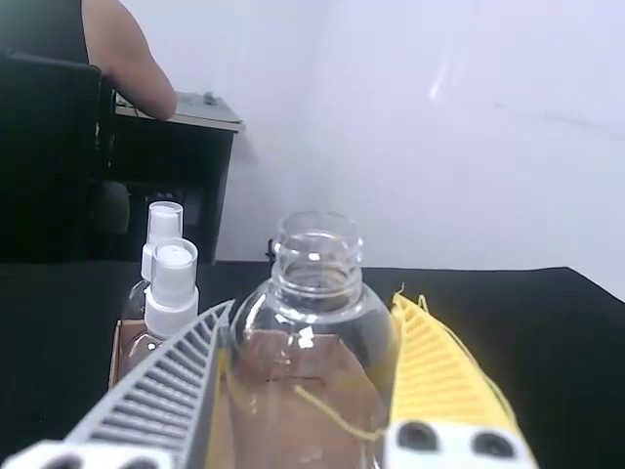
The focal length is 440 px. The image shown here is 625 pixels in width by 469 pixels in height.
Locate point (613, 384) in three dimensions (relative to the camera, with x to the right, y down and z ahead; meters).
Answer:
(0.325, 0.161, 0.459)

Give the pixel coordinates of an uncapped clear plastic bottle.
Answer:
[312, 323]

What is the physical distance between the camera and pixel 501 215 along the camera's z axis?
2.801 feet

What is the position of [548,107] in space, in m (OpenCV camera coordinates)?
(0.434, -0.213, 0.782)

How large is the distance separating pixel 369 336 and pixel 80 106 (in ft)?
1.713

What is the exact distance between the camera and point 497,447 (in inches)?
2.95

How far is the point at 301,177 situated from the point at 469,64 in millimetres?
691

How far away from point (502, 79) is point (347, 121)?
18.83 inches

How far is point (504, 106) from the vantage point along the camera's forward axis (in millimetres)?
851

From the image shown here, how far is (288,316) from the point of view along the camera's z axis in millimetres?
107

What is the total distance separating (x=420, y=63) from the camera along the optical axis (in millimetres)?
1020

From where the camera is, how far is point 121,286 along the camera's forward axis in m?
0.433

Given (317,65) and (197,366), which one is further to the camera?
(317,65)

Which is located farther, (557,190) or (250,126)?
(250,126)

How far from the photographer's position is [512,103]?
2.755 ft

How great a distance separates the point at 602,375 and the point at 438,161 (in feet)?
1.941

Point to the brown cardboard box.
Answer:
(123, 342)

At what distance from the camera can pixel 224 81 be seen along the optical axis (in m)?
1.519

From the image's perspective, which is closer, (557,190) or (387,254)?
(557,190)
